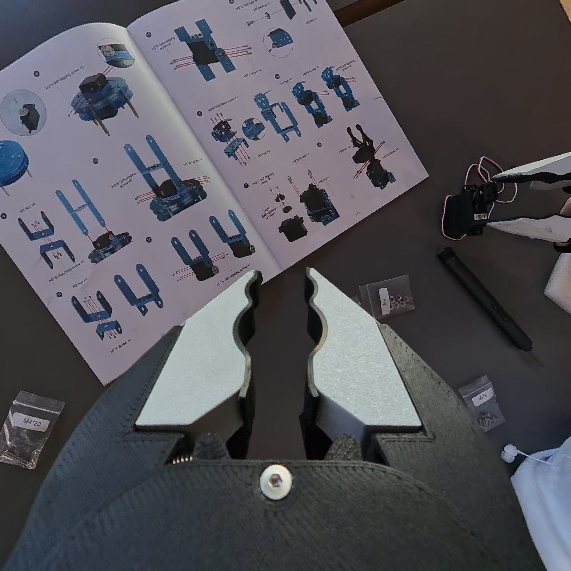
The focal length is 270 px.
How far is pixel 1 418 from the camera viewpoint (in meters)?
0.23

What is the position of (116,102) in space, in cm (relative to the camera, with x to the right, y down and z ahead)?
(-15.7, -16.9, 25.4)

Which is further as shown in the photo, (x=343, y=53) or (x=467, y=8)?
(x=467, y=8)

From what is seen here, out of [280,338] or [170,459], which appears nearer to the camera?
[170,459]

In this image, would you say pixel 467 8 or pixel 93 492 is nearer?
pixel 93 492

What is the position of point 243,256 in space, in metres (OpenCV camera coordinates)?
(-0.043, -0.028, 0.269)

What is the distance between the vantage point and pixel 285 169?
29.2 cm

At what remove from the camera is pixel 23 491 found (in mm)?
230

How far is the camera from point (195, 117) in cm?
27.8

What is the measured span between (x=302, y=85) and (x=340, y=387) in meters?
0.34

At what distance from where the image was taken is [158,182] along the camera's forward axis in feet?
0.84

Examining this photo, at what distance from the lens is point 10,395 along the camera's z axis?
0.770 feet

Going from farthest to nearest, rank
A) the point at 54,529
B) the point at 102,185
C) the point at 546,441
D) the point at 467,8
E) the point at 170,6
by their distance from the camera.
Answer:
the point at 467,8 > the point at 546,441 > the point at 170,6 > the point at 102,185 > the point at 54,529

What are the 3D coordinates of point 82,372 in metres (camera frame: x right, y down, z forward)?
(-0.190, 0.082, 0.246)

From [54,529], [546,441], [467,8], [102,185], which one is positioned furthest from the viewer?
[467,8]

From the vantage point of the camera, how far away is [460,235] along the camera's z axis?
31.5 centimetres

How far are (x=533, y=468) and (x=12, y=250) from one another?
596 millimetres

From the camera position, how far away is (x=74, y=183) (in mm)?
251

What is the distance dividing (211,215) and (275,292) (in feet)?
0.33

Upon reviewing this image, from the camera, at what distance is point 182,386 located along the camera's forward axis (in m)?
0.07

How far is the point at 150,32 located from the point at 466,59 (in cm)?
36.4

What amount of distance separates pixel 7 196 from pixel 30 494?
0.27 metres

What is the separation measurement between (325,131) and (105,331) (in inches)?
12.14
